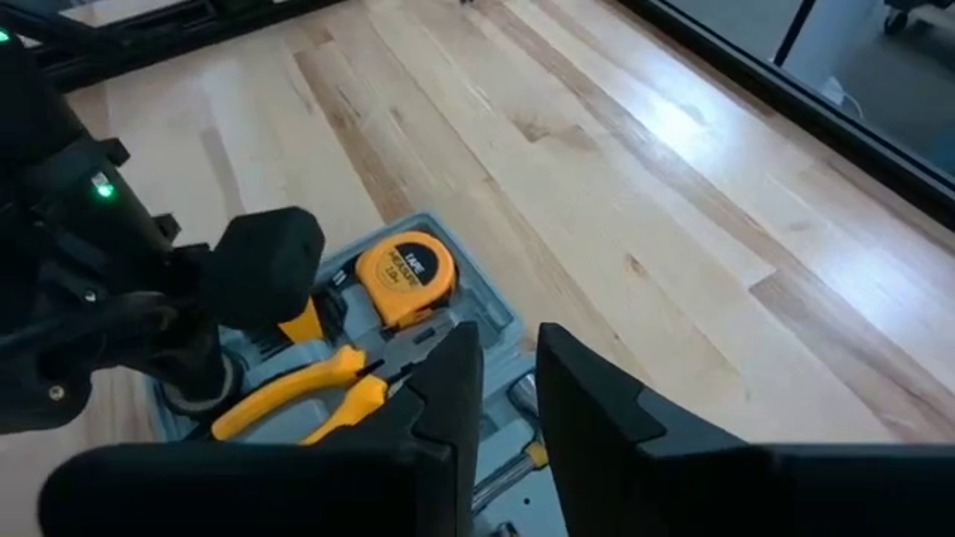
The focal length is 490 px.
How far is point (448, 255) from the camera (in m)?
0.31
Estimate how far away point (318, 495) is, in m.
0.04
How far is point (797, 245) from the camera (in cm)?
33.3
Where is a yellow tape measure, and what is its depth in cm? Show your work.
Position in the image: (406, 266)
Edges: (372, 297), (450, 252)
Size in the image = √((450 - 372)² + (297 - 252)²) = 90 px
Real size ≈ 5.6 cm
Depth = focal length × real size / size in the image = 490 × 5.6 / 90 = 30.5 cm
